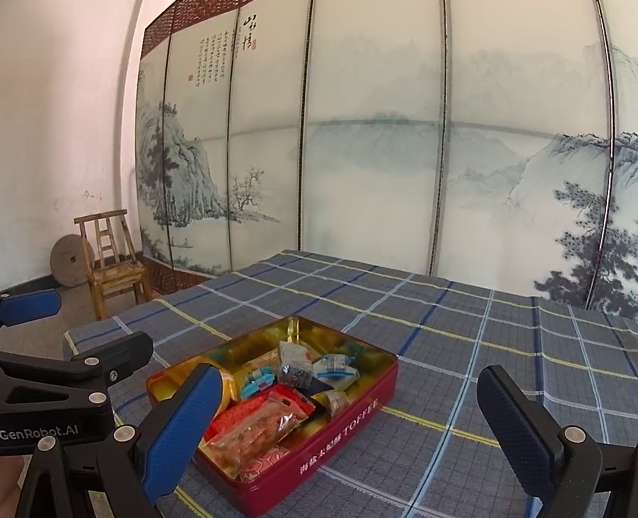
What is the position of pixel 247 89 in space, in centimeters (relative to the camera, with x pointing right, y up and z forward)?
(-32.3, 74.1, 123.1)

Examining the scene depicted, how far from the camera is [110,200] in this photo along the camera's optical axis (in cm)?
260.5

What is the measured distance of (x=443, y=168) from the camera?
2.743ft

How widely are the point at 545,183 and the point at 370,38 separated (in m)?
0.70

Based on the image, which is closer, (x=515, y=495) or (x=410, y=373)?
(x=515, y=495)

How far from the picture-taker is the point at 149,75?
5.199 feet

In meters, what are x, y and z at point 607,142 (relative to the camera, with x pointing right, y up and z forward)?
(0.743, 0.326, 0.535)

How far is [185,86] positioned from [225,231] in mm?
842

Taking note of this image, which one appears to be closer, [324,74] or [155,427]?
[155,427]

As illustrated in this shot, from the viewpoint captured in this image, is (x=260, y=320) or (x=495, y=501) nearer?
(x=495, y=501)

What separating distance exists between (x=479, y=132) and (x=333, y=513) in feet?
2.96

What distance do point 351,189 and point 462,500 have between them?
0.93 meters

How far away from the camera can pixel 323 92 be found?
1.00 meters

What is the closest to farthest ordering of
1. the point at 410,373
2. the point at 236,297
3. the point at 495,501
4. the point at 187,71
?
the point at 495,501, the point at 410,373, the point at 236,297, the point at 187,71

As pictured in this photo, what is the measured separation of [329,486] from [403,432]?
0.10 m

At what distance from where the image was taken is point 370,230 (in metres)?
1.01

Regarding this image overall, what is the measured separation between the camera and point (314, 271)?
80.2cm

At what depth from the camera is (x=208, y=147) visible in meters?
1.45

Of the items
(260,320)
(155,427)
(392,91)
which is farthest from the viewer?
(392,91)

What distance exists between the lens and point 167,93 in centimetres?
149.7

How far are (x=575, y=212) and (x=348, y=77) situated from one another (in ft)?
2.64

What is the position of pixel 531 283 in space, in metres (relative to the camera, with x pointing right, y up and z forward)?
(0.594, -0.064, 0.748)

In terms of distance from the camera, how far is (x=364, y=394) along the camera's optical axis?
28.4 cm
